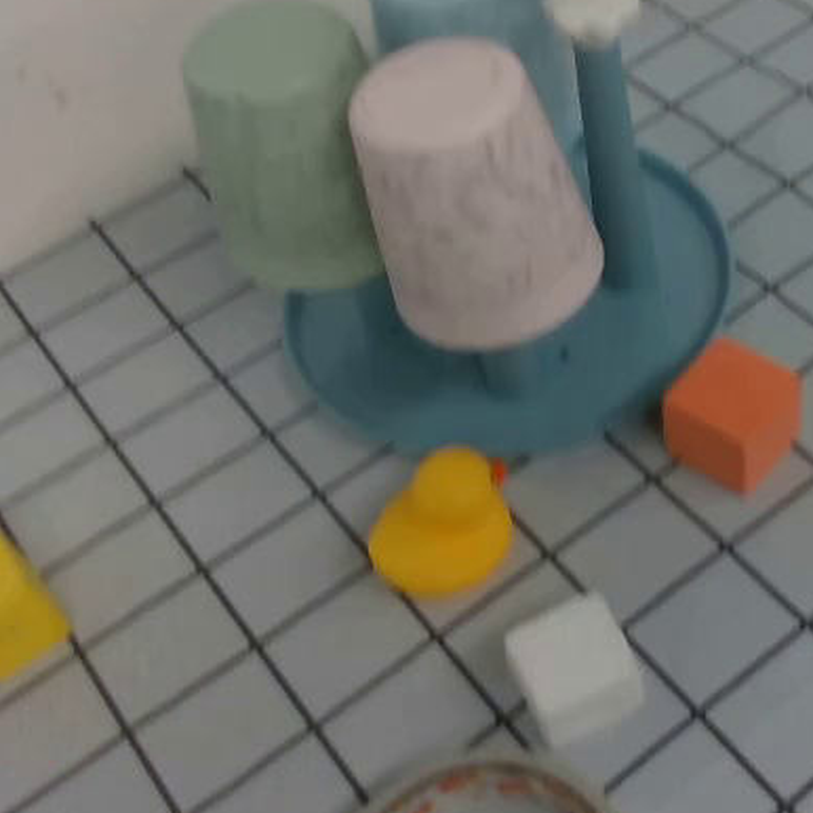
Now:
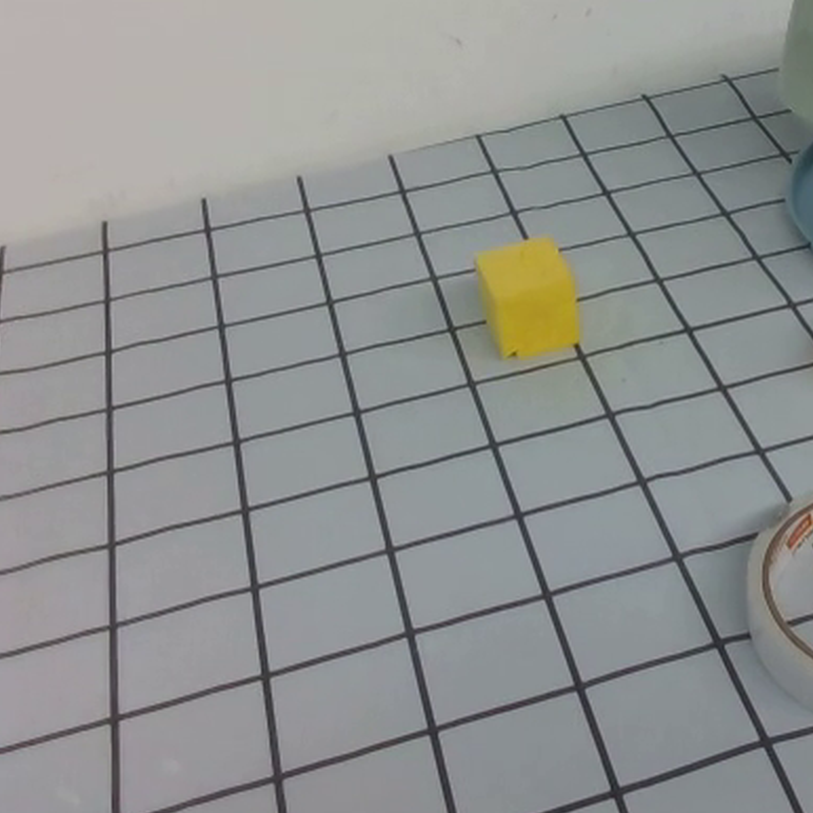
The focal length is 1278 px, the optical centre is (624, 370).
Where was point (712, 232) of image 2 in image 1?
[211, 410]
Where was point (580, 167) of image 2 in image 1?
[33, 355]
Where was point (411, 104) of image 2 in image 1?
out of view
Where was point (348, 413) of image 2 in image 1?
out of view
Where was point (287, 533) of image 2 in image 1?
out of view
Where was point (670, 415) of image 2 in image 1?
[201, 709]
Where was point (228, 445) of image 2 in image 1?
out of view
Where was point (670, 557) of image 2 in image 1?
out of view
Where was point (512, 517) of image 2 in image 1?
out of view
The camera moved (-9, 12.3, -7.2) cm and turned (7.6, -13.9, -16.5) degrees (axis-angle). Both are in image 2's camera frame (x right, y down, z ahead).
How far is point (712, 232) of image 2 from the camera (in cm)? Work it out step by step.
Match in image 1: (211, 410)
Lens distortion: small
Corrected for the turn = (211, 410) rotated by (-7.6, 13.9, 16.5) degrees = (511, 502)
Parallax in y = 502 - 232 = 270 px
Pixels from centre = 502 - 370 = 132 px
Depth = (focal length · move down - pixels from centre · move ahead) / parallax = (1278 · 12.3 - 132 · (-7.2)) / 270 = (15719.4 - (-950.4)) / 270 = 16669.8 / 270 = 61.7 cm
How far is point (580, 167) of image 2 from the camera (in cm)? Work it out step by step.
Match in image 1: (33, 355)
Lens distortion: small
Corrected for the turn = (33, 355) rotated by (-7.6, 13.9, 16.5) degrees = (377, 406)
Parallax in y = 406 - 167 = 239 px
Pixels from centre = 406 - 370 = 36 px
Depth = (focal length · move down - pixels from centre · move ahead) / parallax = (1278 · 12.3 - 36 · (-7.2)) / 239 = (15719.4 - (-259.2)) / 239 = 15978.6 / 239 = 66.9 cm
